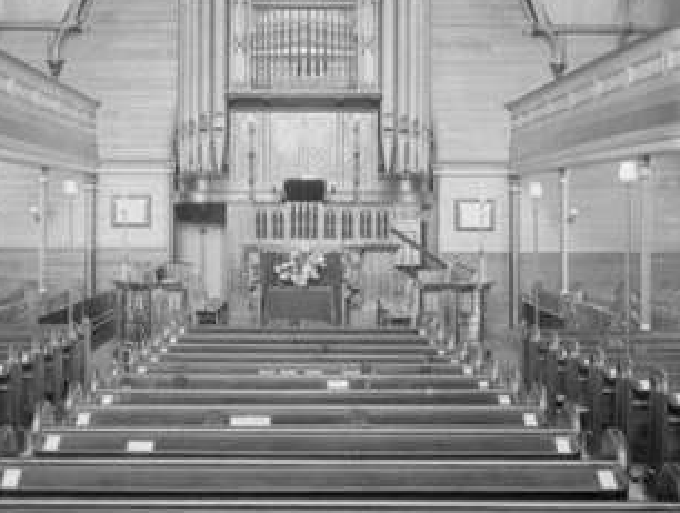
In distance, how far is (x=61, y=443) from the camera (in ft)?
18.0

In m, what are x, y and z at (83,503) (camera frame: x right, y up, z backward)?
(-1.07, -1.02, -4.21)

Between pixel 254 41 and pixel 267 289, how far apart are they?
22.1 feet

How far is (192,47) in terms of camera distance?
804 inches

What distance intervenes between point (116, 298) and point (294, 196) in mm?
3645

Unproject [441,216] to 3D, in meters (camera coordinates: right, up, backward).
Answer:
(2.09, 0.84, -21.01)

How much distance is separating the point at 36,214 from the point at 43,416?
49.3ft

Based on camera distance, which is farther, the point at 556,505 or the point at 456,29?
the point at 456,29

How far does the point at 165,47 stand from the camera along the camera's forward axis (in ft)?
68.1

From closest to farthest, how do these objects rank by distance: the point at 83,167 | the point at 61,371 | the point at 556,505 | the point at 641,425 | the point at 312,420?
1. the point at 556,505
2. the point at 312,420
3. the point at 641,425
4. the point at 61,371
5. the point at 83,167

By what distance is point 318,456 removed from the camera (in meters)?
5.34

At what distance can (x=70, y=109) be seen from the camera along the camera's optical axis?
17726mm

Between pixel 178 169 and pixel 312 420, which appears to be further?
pixel 178 169

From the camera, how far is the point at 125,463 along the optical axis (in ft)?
16.1

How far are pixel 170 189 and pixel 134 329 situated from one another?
5219mm

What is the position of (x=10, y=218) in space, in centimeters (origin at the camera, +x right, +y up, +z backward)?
(-678, 78, -2045)

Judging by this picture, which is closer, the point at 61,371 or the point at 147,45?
the point at 61,371

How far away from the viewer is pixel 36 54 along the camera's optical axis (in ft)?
65.1

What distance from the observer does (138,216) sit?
67.6 feet

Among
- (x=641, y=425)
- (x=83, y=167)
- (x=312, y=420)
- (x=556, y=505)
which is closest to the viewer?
(x=556, y=505)

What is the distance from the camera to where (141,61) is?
2078 centimetres

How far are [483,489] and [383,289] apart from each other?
15262 millimetres

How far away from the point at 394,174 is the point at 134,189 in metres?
5.38
